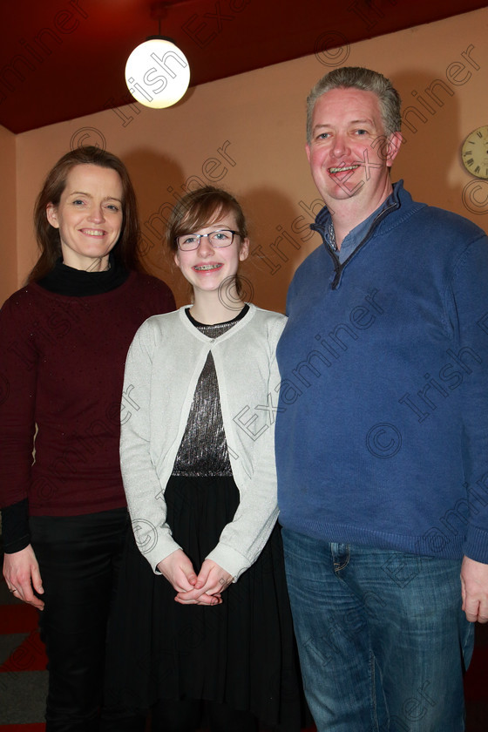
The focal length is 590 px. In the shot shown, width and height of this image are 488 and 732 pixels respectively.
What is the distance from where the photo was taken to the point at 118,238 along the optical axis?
4.93ft

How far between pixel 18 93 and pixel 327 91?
286 centimetres

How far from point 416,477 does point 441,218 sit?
19.1 inches

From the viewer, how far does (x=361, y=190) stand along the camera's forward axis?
3.92 ft

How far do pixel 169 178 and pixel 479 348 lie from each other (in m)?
3.14

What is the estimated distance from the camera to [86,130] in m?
3.93

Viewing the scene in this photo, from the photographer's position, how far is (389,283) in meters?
1.11

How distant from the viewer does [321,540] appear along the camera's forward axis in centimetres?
112

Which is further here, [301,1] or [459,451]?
[301,1]

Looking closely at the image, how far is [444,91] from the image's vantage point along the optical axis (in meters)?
3.11

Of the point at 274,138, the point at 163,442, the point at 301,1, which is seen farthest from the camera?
the point at 274,138

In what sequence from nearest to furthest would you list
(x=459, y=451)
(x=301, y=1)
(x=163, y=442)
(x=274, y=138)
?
(x=459, y=451)
(x=163, y=442)
(x=301, y=1)
(x=274, y=138)

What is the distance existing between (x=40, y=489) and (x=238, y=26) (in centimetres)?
265

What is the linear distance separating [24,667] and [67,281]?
5.38ft

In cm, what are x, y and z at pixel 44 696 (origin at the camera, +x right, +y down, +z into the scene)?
(-70, 116, 206)

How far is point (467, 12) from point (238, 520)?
120 inches

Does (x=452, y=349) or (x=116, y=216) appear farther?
(x=116, y=216)

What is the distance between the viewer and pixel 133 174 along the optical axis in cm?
387

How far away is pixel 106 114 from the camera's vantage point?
3891mm

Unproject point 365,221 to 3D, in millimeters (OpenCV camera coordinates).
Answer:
(250, -296, 1211)

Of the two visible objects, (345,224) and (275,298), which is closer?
(345,224)

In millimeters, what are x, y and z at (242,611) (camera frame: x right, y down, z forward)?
(-3, 511, 1229)

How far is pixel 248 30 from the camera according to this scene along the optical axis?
306 cm
